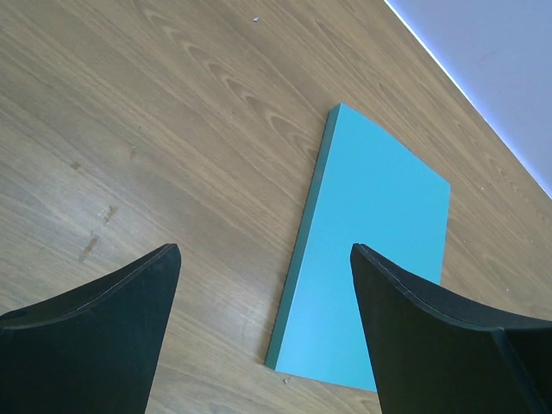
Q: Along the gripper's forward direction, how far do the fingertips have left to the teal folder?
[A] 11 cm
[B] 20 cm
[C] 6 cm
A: [B] 20 cm
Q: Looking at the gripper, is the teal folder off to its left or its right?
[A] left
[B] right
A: [B] right
